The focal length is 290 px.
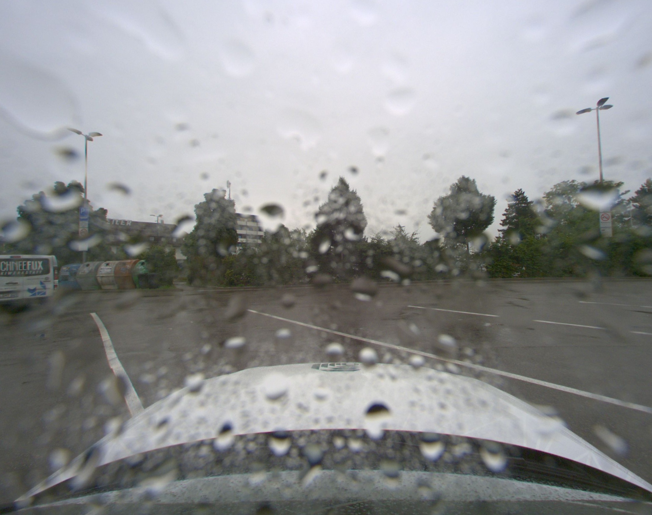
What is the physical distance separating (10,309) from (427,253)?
59.4ft

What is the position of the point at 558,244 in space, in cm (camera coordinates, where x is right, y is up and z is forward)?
(1400, 75, 1709)

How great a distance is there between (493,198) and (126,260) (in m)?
23.8

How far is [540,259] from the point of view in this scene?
16.7 metres

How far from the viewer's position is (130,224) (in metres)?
66.7

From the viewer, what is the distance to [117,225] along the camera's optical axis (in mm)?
64406

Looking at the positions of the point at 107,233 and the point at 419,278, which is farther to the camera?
the point at 107,233

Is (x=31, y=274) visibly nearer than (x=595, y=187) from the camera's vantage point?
Yes

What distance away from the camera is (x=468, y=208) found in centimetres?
1672

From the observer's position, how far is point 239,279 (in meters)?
18.0

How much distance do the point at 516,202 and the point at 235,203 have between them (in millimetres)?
48096

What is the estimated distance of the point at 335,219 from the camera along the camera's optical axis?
17.2m

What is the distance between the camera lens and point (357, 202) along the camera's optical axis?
1817 cm

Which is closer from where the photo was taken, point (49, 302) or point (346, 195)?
point (49, 302)

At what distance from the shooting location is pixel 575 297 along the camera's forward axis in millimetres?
8922

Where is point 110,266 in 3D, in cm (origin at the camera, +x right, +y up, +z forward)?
(-1280, -51, 1753)

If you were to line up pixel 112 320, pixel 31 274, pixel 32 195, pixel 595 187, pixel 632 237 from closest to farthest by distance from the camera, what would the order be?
pixel 112 320, pixel 31 274, pixel 632 237, pixel 32 195, pixel 595 187

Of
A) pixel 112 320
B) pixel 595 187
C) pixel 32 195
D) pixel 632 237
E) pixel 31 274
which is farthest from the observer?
pixel 595 187

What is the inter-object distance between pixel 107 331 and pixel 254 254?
37.4ft

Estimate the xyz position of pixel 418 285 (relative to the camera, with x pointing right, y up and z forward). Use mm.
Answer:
(4589, -1352, 14250)

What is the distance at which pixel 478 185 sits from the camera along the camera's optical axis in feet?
59.2

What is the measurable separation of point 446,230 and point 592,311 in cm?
1155

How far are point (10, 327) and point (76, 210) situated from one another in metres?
15.0
